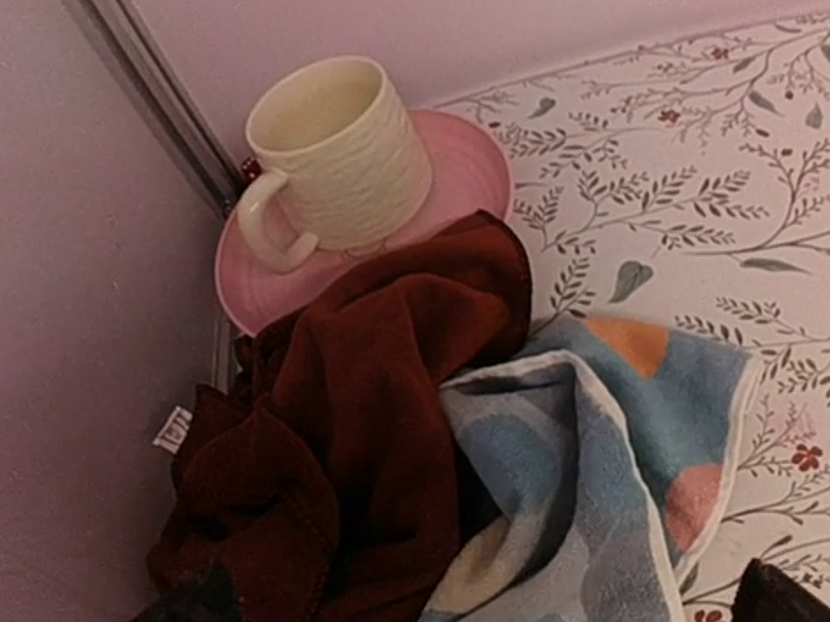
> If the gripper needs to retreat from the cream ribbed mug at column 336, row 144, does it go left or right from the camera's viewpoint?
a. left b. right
b
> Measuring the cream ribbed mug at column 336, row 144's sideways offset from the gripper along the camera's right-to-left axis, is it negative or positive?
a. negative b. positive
b
